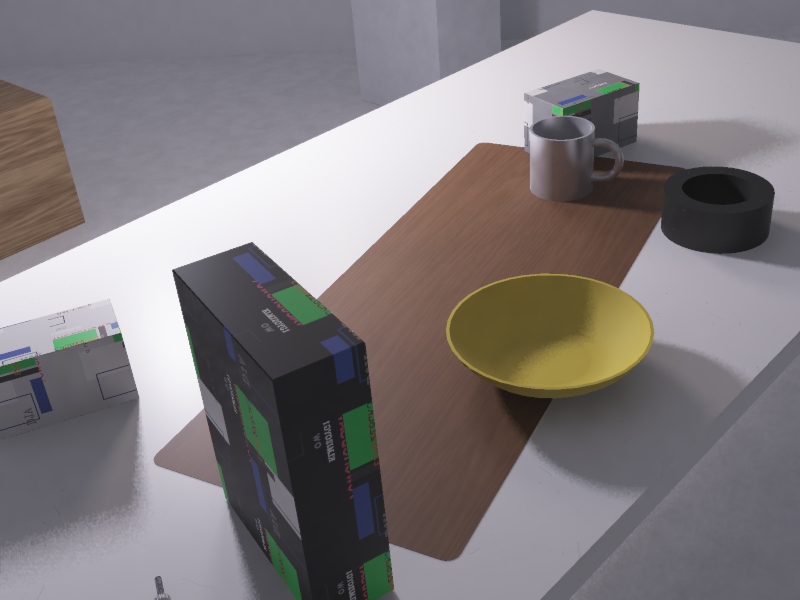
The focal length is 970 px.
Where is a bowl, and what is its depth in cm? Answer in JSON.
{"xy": [550, 334], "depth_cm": 92.4}
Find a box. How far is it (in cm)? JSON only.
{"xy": [587, 103], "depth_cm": 121.1}
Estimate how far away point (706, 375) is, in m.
0.861
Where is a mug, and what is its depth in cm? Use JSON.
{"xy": [567, 159], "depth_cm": 113.3}
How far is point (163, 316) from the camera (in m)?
1.014
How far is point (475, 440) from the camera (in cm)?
81.0
